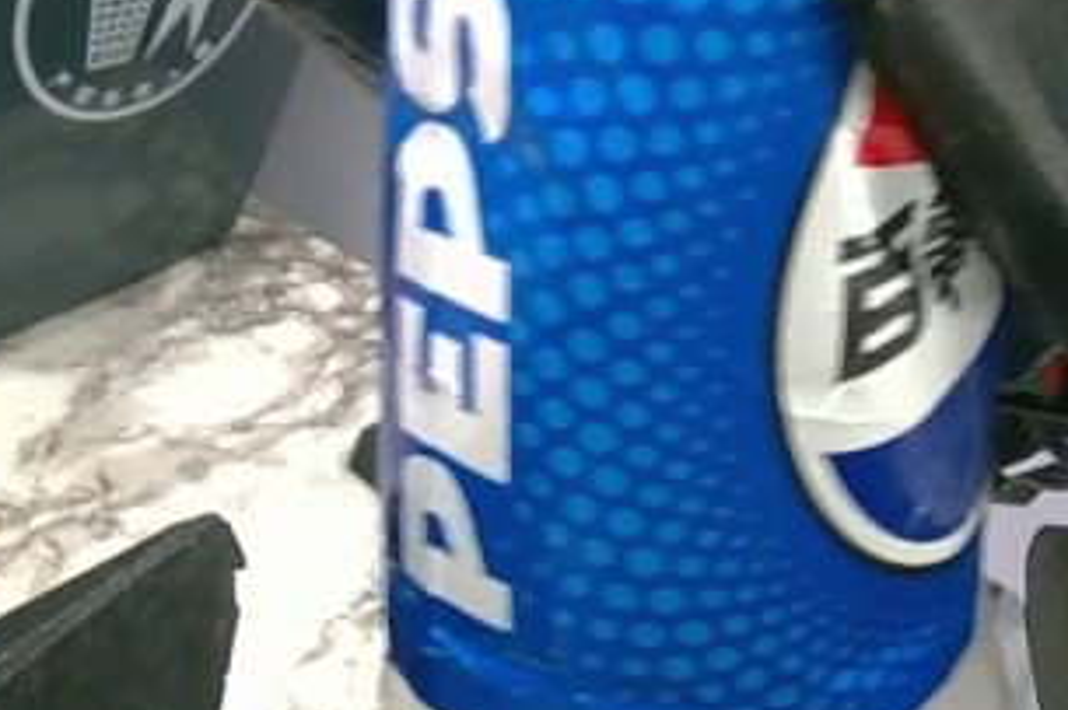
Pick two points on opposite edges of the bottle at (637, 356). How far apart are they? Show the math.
Physical span ≈ 4.5 cm
Endpoints: (388, 343), (996, 375)
Span in the image = √((996 - 388)² + (375 - 343)²) = 609 px
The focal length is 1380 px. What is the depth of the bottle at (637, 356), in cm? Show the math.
Distance from the camera = focal length × physical span / span in the image = 1380 × 4.5 / 609 = 10.2 cm
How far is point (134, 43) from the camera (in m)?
0.547
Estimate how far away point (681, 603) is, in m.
0.093
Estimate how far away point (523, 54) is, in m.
0.080
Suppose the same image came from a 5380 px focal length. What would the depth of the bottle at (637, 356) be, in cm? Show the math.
Distance from the camera = focal length × physical span / span in the image = 5380 × 4.5 / 609 = 39.8 cm
